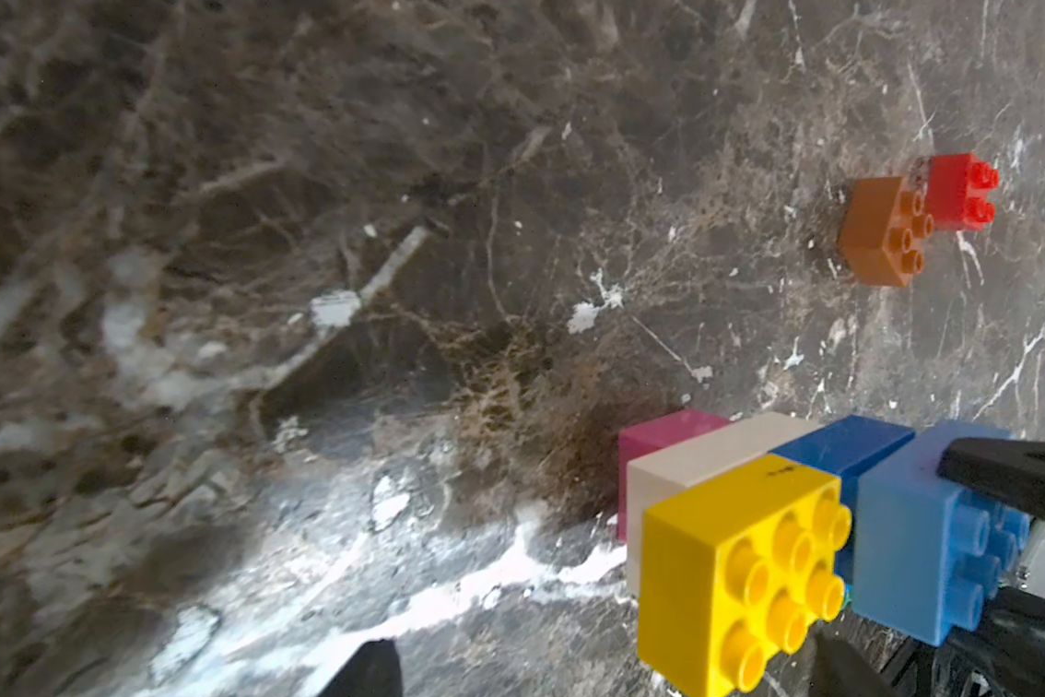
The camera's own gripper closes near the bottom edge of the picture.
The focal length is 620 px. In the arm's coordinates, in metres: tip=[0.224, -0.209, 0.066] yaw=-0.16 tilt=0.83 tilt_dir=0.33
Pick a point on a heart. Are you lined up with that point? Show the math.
Heart: at (692, 463)
Spot straight below the gripper: (422, 547)
Offset right in the image ~ 0.054 m
Offset up in the image ~ 0.014 m
Image right, in the arm's axes = (cos(yaw), sin(yaw)) = (cos(-0.16), sin(-0.16)) = (0.987, -0.159)
Image up, in the arm's axes = (-sin(yaw), cos(yaw)) = (0.159, 0.987)
Move = offset right * image right + offset up * image up = 0.054 * (0.987, -0.159) + 0.014 * (0.159, 0.987) = (0.056, 0.005) m
Goal = tip + move = (0.224, -0.209) + (0.056, 0.005) = (0.280, -0.204) m
Distance to move = sqrt(0.056**2 + 0.005**2) = 0.056 m
Lined up (within 0.02 m)? 0.056 >= 0.02, so no
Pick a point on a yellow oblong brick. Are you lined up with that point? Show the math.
Yellow oblong brick: at (740, 575)
Spot straight below the gripper: (422, 547)
Offset right in the image ~ 0.035 m
Offset up in the image ~ 0.004 m
Image right, in the arm's axes = (cos(yaw), sin(yaw)) = (cos(-0.16), sin(-0.16)) = (0.987, -0.159)
Image up, in the arm's axes = (-sin(yaw), cos(yaw)) = (0.159, 0.987)
Move = offset right * image right + offset up * image up = 0.035 * (0.987, -0.159) + 0.004 * (0.159, 0.987) = (0.035, -0.002) m
Goal = tip + move = (0.224, -0.209) + (0.035, -0.002) = (0.259, -0.211) m
Distance to move = sqrt(0.035**2 + (-0.002)**2) = 0.035 m
Lined up (within 0.02 m)? 0.035 >= 0.02, so no
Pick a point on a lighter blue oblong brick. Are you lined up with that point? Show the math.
Lighter blue oblong brick: at (914, 549)
Spot straight below the gripper: (422, 547)
Offset right in the image ~ 0.077 m
Offset up in the image ~ -0.001 m
Image right, in the arm's axes = (cos(yaw), sin(yaw)) = (cos(-0.16), sin(-0.16)) = (0.987, -0.159)
Image up, in the arm's axes = (-sin(yaw), cos(yaw)) = (0.159, 0.987)
Move = offset right * image right + offset up * image up = 0.077 * (0.987, -0.159) + (-0.001) * (0.159, 0.987) = (0.076, -0.013) m
Goal = tip + move = (0.224, -0.209) + (0.076, -0.013) = (0.300, -0.222) m
Distance to move = sqrt(0.076**2 + (-0.013)**2) = 0.077 m
Lined up (within 0.02 m)? 0.077 >= 0.02, so no
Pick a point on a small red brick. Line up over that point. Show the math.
Small red brick: at (962, 187)
Spot straight below the gripper: (422, 547)
Offset right in the image ~ 0.280 m
Offset up in the image ~ 0.088 m
Image right, in the arm's axes = (cos(yaw), sin(yaw)) = (cos(-0.16), sin(-0.16)) = (0.987, -0.159)
Image up, in the arm's axes = (-sin(yaw), cos(yaw)) = (0.159, 0.987)
Move = offset right * image right + offset up * image up = 0.280 * (0.987, -0.159) + 0.088 * (0.159, 0.987) = (0.290, 0.042) m
Goal = tip + move = (0.224, -0.209) + (0.290, 0.042) = (0.514, -0.167) m
Distance to move = sqrt(0.290**2 + 0.042**2) = 0.293 m
Lined up before moving (within 0.02 m)? 0.293 >= 0.02, so no
